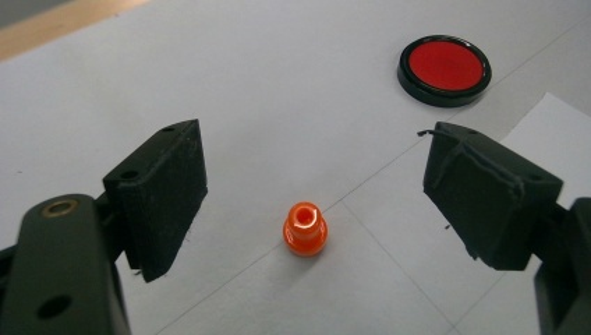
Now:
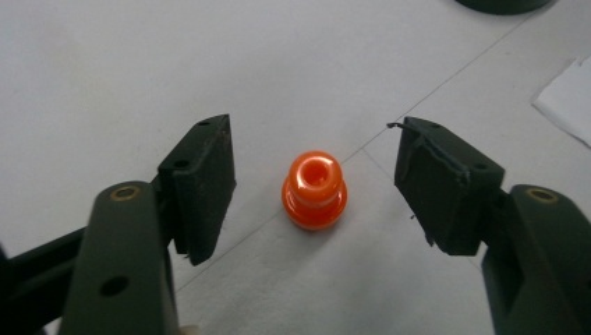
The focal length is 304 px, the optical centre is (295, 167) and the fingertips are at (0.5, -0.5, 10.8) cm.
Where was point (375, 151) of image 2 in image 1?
[350, 202]
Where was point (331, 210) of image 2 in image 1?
[316, 241]
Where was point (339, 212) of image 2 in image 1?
[322, 244]
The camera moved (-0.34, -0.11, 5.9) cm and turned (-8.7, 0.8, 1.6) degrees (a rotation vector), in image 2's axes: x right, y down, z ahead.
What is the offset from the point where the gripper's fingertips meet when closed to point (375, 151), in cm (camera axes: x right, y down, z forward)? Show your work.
Match in image 1: (350, 202)
Lens distortion: small
With the camera's turn undone = (350, 202) rotated by (8.7, -0.8, -1.6) degrees = (346, 154)
Disparity in x = 346 - 375 = -29 px
Pixels from centre = 346 - 295 = 51 px
Depth = (focal length * move right - pixels from centre * move ahead) / disparity = (304 * (-0.34) - 51 * 5.9) / (-29) = (-103.36 - 300.9) / (-29) = -404.26 / (-29) = 13.9 cm
Right of the camera = (x - centre x) * depth / focal length = (375 - 295) * 13.9 / 304 = 3.7 cm
Down from the camera = (y - centre y) * depth / focal length = (151 - 167) * 13.9 / 304 = -0.7 cm
From the fingertips = (right, down, depth) - fingertips = (3.7, -0.7, 13.9) - (0.5, -0.5, 10.8) = (3.2, -0.2, 3.1) cm
Between the fingers? no
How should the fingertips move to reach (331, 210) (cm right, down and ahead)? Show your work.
Match in image 1: (316, 241)
Lens distortion: small
With the camera's turn undone = (316, 241) rotated by (8.7, -0.8, -1.6) degrees = (313, 193)
Disparity in x = 313 - 331 = -18 px
Pixels from centre = 313 - 295 = 18 px
Depth = (focal length * move right - pixels from centre * move ahead) / disparity = (304 * (-0.34) - 18 * 5.9) / (-18) = (-103.36 - 106.2) / (-18) = -209.56 / (-18) = 11.6 cm
Right of the camera = (x - centre x) * depth / focal length = (331 - 295) * 11.6 / 304 = 1.4 cm
Down from the camera = (y - centre y) * depth / focal length = (210 - 167) * 11.6 / 304 = 1.6 cm
From the fingertips = (right, down, depth) - fingertips = (1.4, 1.6, 11.6) - (0.5, -0.5, 10.8) = (0.9, 2.1, 0.8) cm
Between the fingers? no
